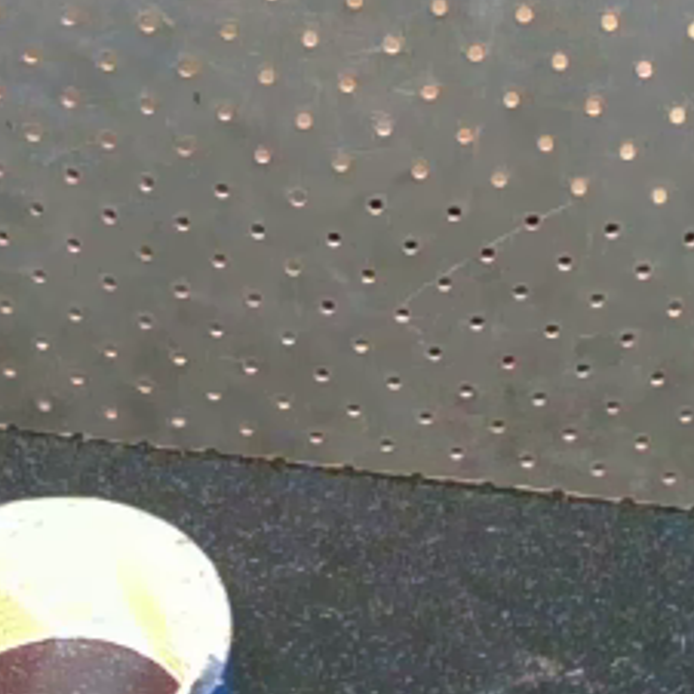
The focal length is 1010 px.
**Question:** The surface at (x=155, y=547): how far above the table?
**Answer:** About 47 millimetres

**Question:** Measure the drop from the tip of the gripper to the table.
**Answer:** About 156 millimetres

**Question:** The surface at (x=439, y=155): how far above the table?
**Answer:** About 121 millimetres

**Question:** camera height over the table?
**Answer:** About 234 millimetres

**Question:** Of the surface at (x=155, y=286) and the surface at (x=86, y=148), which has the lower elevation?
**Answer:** The surface at (x=155, y=286)

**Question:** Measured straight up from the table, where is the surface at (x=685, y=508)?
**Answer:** About 0 millimetres

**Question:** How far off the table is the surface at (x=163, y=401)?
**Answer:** About 19 millimetres

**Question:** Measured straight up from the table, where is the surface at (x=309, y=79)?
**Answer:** About 141 millimetres

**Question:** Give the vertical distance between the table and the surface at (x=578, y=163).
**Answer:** About 123 millimetres

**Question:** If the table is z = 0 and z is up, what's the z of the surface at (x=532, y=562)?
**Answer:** About 0 millimetres

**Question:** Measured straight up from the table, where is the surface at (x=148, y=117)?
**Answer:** About 124 millimetres

